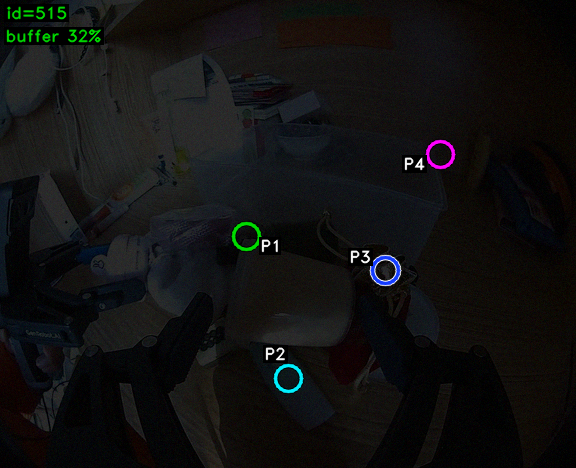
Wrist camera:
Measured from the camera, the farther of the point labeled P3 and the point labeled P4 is the point labeled P4.
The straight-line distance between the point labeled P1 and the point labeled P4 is 14.9 in.
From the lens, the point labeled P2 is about 4.6 in away.
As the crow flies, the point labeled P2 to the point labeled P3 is 3.4 in.
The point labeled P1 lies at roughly 6.9 in from the camera.
